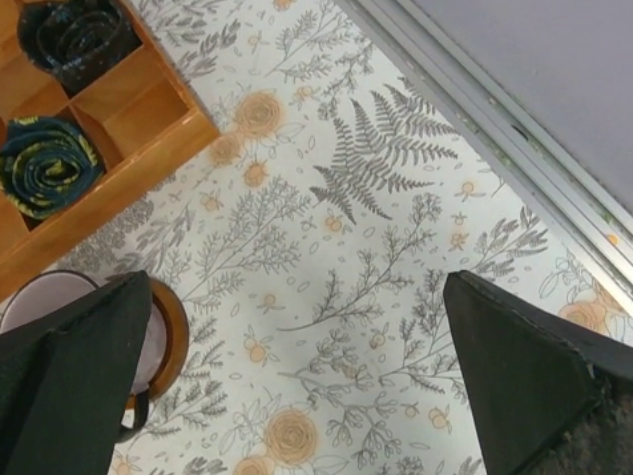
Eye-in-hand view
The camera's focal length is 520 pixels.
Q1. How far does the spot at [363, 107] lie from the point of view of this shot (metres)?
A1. Approximately 0.437 m

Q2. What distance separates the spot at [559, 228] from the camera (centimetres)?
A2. Approximately 38.5 cm

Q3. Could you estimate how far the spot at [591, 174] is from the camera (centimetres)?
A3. Approximately 39.3 cm

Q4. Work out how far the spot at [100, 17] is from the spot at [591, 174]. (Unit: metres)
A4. Approximately 0.427 m

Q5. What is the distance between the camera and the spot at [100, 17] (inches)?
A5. Approximately 17.5 in

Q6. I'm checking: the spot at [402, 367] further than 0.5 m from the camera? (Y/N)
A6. N

